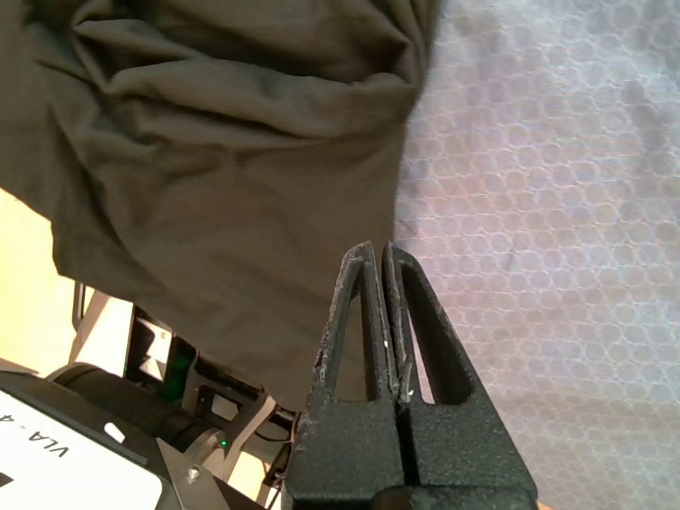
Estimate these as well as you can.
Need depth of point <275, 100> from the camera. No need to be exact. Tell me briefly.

160mm.

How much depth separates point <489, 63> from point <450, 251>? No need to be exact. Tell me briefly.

It's 24mm farther away.

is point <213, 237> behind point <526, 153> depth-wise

yep

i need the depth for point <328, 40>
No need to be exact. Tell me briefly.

Roughly 163mm.

